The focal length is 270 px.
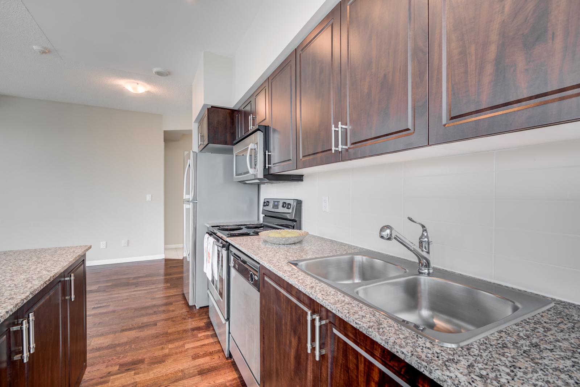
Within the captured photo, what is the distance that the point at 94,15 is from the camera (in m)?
2.31

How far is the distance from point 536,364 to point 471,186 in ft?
2.27

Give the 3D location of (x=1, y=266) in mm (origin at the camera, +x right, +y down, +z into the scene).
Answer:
(-1341, 341, 1272)

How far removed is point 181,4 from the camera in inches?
86.9

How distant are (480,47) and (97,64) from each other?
3.80 metres

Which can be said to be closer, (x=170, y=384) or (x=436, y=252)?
(x=436, y=252)

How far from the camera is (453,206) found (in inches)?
44.9

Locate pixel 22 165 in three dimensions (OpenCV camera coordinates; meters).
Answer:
(-4.05, -0.42, 4.14)

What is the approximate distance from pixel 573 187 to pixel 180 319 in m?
2.92

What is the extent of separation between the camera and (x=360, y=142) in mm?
1168

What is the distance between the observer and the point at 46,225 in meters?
4.26

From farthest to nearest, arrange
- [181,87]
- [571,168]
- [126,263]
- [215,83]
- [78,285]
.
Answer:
[126,263] → [181,87] → [215,83] → [78,285] → [571,168]

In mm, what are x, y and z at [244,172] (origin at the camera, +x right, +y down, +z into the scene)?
(-420, -189, 2506)

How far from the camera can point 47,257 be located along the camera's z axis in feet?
4.77

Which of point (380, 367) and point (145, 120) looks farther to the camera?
point (145, 120)

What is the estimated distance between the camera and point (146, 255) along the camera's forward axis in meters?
4.92

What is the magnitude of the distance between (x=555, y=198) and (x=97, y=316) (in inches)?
138

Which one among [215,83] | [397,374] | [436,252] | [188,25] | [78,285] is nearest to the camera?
[397,374]

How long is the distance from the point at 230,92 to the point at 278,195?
1.33m

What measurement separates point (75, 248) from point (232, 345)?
1.19 meters

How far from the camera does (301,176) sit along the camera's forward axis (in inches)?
87.7

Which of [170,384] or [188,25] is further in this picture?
[188,25]

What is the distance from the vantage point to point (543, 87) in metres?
0.61
